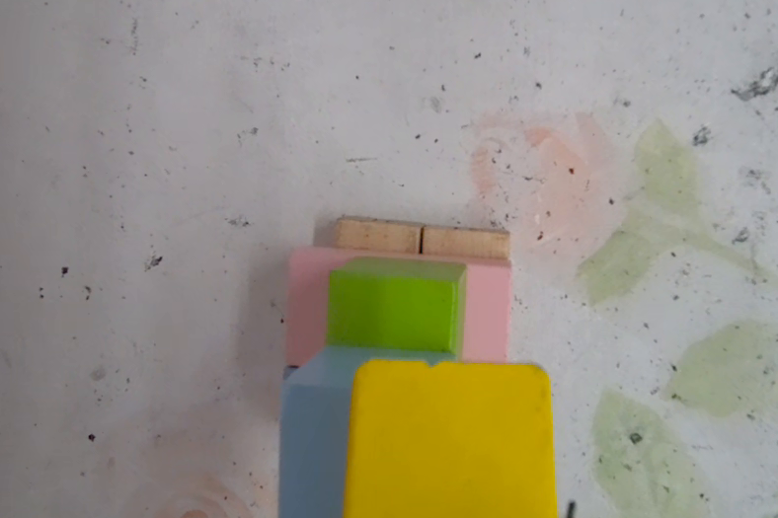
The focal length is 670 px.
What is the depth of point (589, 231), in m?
0.199
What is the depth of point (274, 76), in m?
0.207
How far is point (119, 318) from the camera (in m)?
0.215
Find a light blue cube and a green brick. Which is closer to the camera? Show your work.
Light blue cube: pixel (317, 393), depth: about 11.7 cm
Green brick: pixel (396, 302), depth: about 14.5 cm
Depths: 11.7 < 14.5
Answer: light blue cube
